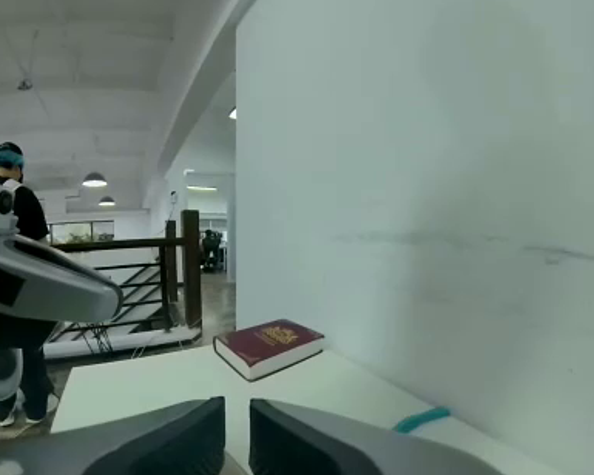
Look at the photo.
the surface at (389, 387) depth value ... 14.8 inches
lens-to-surface at (276, 117) distance ... 28.6 inches
the surface at (417, 101) distance from lens ... 15.6 inches
